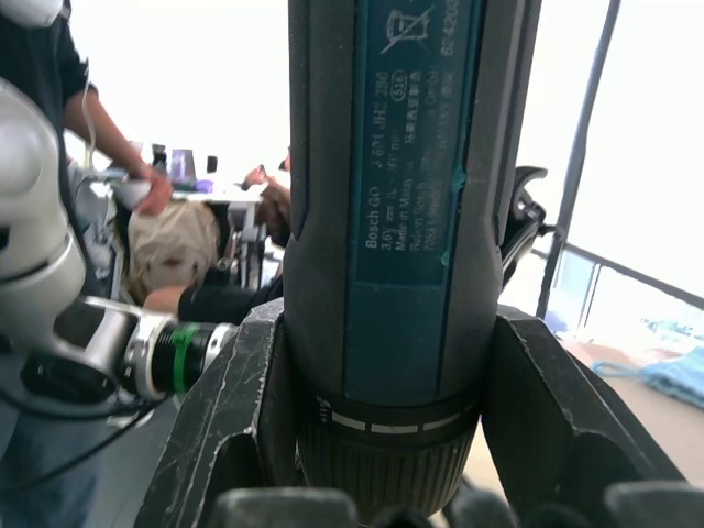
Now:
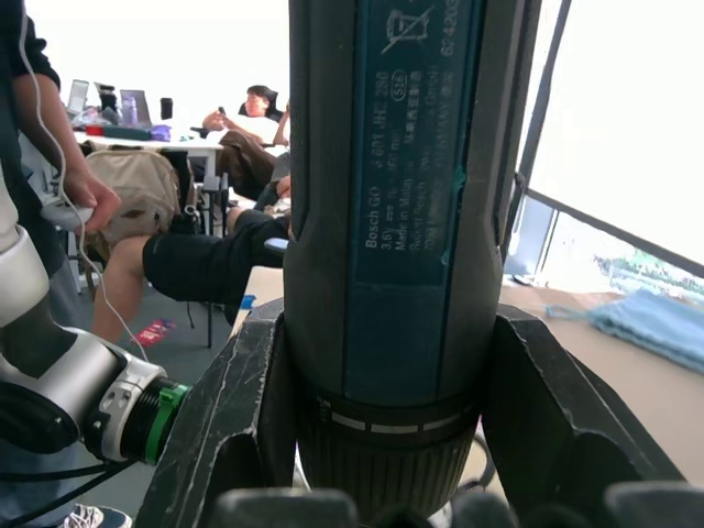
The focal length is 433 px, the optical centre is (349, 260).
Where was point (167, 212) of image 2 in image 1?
[205, 263]
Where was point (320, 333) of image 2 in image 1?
on the gripper
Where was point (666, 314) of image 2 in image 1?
out of view
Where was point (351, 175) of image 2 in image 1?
on the gripper
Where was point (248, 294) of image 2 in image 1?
hidden
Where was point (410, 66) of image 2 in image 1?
on the gripper
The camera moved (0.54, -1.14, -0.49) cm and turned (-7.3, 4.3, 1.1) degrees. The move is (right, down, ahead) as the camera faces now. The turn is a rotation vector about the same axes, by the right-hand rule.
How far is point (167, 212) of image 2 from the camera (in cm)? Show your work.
Same point in image 1: (205, 263)
Lens distortion: small
Without the rotation = (205, 263) rotated by (7.3, -4.3, -1.1) degrees = (166, 210)
Disparity in y = 210 - 212 = -2 px, too small to triangulate
Estimated depth: about 133.2 cm
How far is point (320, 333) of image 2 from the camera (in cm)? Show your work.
Same point in image 1: it moves with the camera, so can't triangulate
Estimated depth: about 7.0 cm
